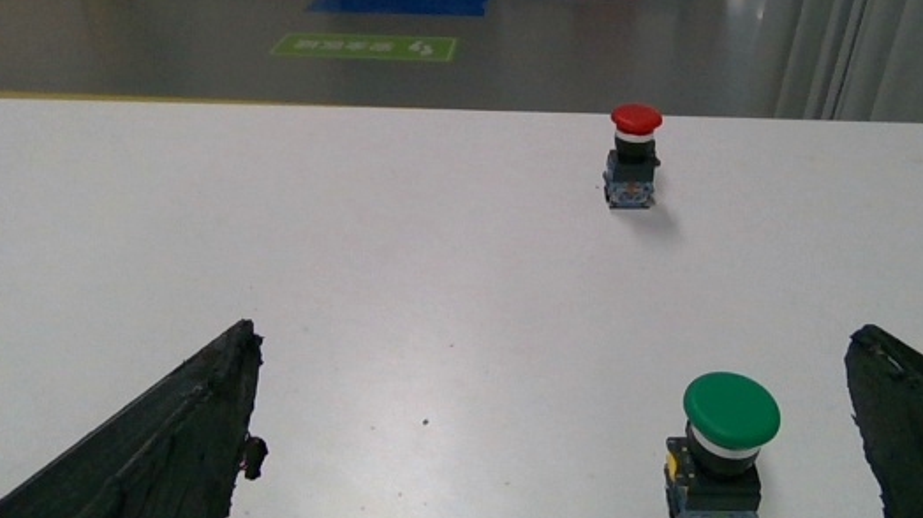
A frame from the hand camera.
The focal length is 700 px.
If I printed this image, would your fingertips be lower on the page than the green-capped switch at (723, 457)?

No.

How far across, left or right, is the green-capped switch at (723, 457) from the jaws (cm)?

My estimate is 8.4 centimetres right.

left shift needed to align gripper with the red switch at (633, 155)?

No

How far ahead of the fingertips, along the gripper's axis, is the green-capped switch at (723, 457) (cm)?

Roughly 10.5 centimetres.

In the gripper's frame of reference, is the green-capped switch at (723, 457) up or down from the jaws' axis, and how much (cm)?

Shift 15.5 centimetres down.

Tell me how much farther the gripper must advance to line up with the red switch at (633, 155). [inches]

15.2 inches.

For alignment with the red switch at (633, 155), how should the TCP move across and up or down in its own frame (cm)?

It's 10.1 centimetres right and 17.1 centimetres down in the gripper's frame.

